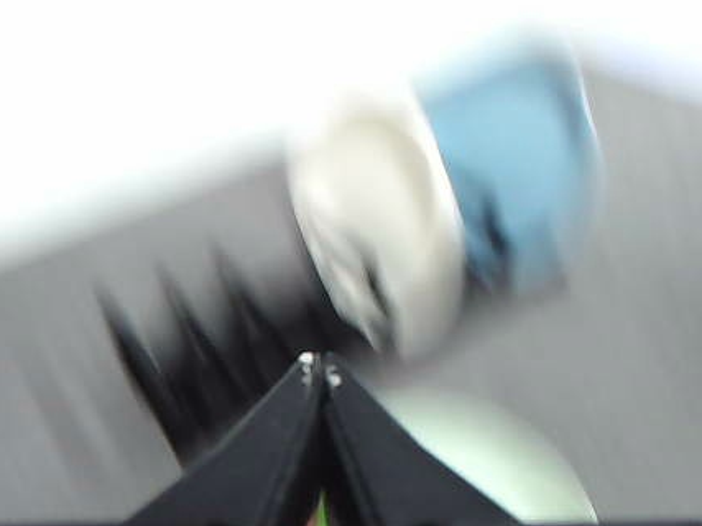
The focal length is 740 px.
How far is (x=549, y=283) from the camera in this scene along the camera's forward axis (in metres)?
0.696

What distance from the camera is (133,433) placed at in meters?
0.580

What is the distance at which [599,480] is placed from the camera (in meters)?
0.534

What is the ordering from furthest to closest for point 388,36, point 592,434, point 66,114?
point 388,36, point 66,114, point 592,434

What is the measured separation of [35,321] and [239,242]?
210 millimetres

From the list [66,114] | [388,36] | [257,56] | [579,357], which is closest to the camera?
[579,357]

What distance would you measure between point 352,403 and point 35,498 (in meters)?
0.505

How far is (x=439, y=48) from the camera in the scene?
1.096 m

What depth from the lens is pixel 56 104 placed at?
0.789 metres

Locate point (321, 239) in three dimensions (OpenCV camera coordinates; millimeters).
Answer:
(-28, -22, 698)

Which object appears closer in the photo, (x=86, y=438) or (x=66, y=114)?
(x=86, y=438)

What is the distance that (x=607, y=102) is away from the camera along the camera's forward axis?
95.9 centimetres

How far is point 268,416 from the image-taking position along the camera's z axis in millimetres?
106

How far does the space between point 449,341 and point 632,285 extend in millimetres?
183

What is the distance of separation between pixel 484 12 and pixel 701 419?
73.9cm

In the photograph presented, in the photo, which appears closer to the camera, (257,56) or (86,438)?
(86,438)

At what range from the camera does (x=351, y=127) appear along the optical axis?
25.33 inches

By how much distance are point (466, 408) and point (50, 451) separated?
320 millimetres

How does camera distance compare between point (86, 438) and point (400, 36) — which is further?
point (400, 36)

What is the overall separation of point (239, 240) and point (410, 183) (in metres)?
0.243

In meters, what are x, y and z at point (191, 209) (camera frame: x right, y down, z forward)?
(-0.177, -0.060, 0.822)

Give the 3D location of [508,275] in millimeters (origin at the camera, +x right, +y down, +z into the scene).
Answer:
(148, 11, 708)

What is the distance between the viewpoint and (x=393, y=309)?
627 millimetres
